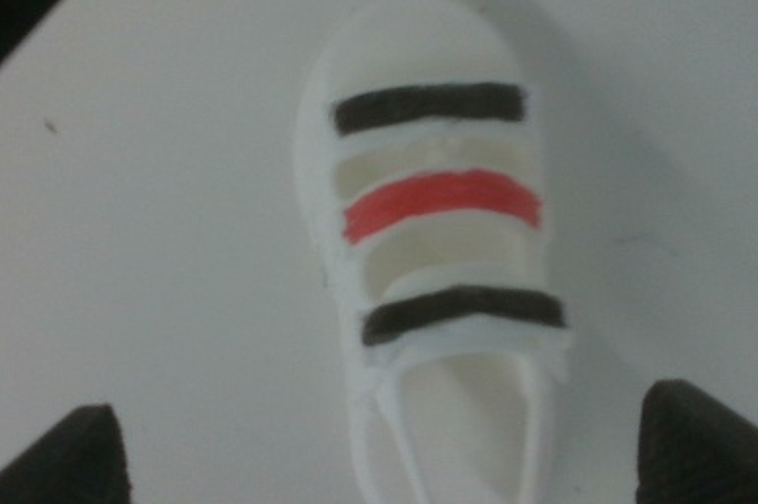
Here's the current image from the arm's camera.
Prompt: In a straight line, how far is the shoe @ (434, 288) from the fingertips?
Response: 6.8 cm

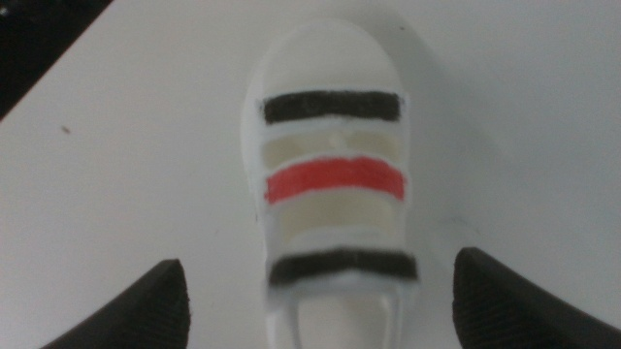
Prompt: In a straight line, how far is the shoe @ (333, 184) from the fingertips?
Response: 2.8 cm

